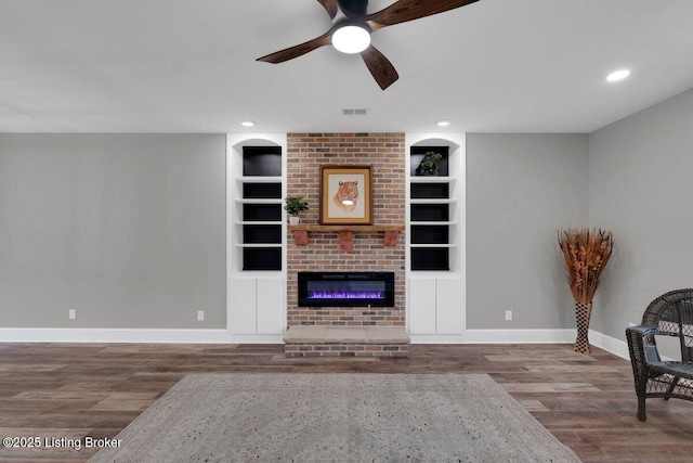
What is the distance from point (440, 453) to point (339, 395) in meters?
0.96

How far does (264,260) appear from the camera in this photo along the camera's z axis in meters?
4.53

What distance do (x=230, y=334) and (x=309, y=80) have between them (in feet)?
10.0

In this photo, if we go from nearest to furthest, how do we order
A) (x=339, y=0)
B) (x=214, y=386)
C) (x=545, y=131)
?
(x=339, y=0), (x=214, y=386), (x=545, y=131)

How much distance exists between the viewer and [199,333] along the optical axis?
4168 millimetres

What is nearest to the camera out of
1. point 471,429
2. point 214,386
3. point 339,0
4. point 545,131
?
point 339,0

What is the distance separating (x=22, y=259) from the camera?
4.22 meters

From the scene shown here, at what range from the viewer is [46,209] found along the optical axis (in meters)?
4.21

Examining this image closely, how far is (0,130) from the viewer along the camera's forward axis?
13.5 ft

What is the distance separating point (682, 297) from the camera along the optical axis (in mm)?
2578

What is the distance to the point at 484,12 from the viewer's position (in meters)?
1.94

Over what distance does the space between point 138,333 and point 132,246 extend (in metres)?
1.07

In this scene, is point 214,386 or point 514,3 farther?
point 214,386

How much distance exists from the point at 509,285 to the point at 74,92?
4.97 meters

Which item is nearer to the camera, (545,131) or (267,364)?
(267,364)

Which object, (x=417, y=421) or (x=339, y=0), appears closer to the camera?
(x=339, y=0)

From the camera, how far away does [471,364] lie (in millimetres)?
3479

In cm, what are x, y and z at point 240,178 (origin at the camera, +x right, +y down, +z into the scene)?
(-133, -67, 429)

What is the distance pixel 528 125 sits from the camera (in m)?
3.91

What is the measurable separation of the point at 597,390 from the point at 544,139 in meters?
2.82

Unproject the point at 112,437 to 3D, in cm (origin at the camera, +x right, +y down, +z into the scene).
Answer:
(-155, 136, 224)

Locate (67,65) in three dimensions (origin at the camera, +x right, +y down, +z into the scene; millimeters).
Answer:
(-2104, -1250, 2568)

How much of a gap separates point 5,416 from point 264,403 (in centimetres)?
188
